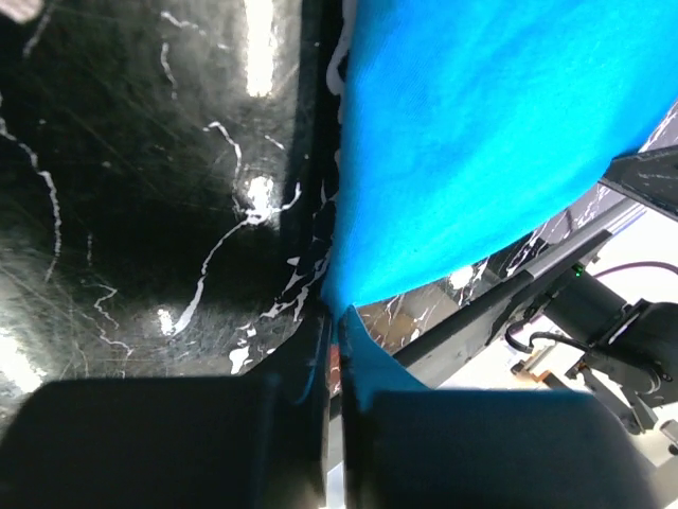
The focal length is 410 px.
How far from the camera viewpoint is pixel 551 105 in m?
0.143

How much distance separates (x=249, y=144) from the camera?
84mm

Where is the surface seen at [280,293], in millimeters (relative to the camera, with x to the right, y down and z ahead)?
(-19, 11, 128)

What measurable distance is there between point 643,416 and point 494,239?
1.057 ft

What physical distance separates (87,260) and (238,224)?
0.106 feet

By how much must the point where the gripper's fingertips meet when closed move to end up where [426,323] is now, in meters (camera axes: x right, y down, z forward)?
(0.055, 0.021, 0.108)

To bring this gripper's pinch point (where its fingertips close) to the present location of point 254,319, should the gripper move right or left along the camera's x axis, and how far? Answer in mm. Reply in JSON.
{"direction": "left", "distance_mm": 25}

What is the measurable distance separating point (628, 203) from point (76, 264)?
539 millimetres

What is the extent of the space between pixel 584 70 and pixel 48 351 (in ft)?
0.579

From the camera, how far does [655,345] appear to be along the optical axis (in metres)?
0.353

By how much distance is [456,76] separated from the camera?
10.1cm

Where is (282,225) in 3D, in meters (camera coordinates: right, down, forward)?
(-0.015, -0.009, 0.108)

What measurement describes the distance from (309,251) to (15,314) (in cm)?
7.1

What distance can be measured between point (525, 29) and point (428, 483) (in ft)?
0.380

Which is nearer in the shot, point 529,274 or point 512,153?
point 512,153

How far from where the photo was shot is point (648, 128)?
0.780ft

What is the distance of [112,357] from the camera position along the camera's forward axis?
10.0 centimetres

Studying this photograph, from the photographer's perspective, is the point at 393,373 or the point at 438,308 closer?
the point at 393,373

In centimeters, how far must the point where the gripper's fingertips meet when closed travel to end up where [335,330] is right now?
2.0

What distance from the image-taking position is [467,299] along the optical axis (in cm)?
28.3

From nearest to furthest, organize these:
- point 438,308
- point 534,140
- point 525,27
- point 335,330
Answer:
1. point 525,27
2. point 335,330
3. point 534,140
4. point 438,308

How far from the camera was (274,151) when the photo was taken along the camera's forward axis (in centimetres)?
9.0

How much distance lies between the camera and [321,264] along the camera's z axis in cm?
13.3

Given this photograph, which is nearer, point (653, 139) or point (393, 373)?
point (393, 373)

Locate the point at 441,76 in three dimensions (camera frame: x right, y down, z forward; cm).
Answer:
(2.4, -4.3, 9.8)

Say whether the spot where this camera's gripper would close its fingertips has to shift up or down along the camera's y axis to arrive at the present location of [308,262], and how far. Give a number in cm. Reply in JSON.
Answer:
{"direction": "up", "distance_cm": 1.8}

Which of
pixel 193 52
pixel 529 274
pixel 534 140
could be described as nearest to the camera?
pixel 193 52
